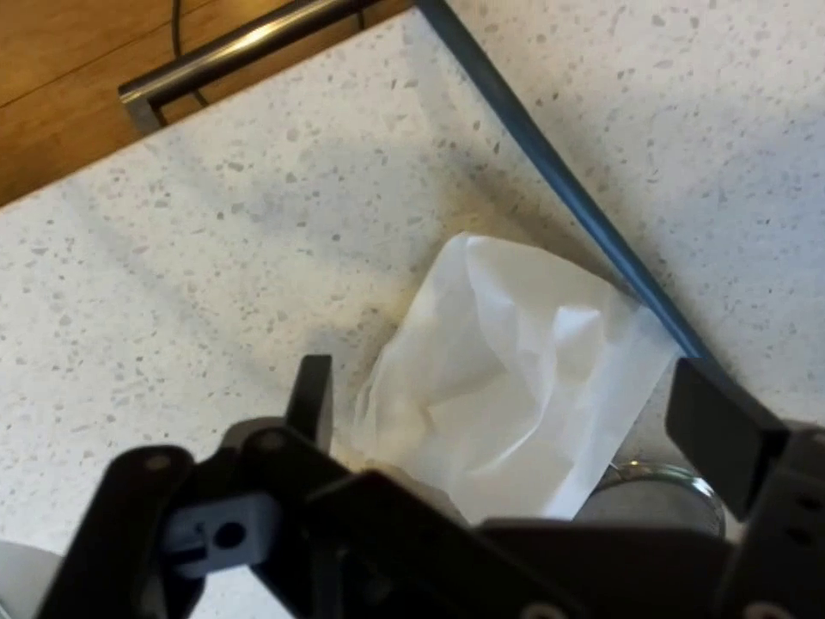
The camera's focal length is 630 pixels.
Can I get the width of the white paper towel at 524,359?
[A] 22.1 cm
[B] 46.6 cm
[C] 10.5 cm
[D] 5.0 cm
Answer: [C]
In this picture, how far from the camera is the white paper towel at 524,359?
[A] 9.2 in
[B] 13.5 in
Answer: [A]
